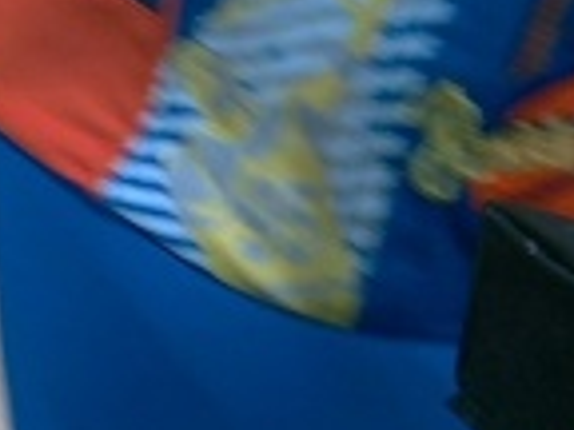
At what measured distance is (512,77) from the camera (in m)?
0.10

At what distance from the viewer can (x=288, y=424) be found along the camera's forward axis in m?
0.14

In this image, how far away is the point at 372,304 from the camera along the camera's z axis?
12.5 cm

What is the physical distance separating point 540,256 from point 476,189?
25 millimetres

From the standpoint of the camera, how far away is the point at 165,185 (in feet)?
0.44

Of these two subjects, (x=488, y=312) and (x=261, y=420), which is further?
(x=261, y=420)

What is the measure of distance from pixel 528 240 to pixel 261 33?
0.05 meters

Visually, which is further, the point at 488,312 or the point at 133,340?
the point at 133,340

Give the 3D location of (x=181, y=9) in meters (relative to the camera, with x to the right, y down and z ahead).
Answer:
(-0.015, -0.030, 0.125)

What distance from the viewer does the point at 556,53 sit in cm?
10.3

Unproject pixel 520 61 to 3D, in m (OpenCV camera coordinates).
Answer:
(0.025, -0.017, 0.104)

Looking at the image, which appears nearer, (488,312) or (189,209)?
(488,312)

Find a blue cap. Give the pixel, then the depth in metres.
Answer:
(432, 117), 0.110 metres

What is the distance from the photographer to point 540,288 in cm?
8.9

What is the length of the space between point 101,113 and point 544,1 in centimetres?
6.6

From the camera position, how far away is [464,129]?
0.11 meters

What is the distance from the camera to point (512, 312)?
0.305ft
